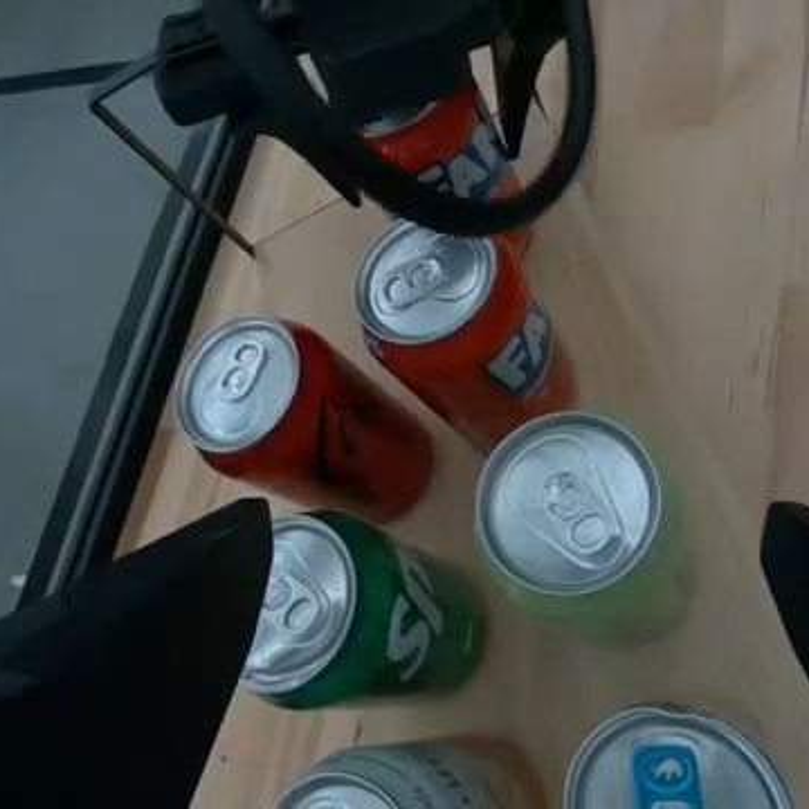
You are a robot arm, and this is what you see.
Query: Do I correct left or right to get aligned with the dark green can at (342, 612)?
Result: left
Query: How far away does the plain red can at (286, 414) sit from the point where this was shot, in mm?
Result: approx. 264 millimeters
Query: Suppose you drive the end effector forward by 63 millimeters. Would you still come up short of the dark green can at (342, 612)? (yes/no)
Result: yes
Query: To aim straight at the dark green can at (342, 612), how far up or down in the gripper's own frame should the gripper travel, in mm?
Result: 81 millimeters down
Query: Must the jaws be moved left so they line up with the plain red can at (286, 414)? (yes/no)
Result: yes
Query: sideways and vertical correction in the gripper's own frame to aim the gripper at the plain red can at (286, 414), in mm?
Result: 73 millimeters left, then 36 millimeters down
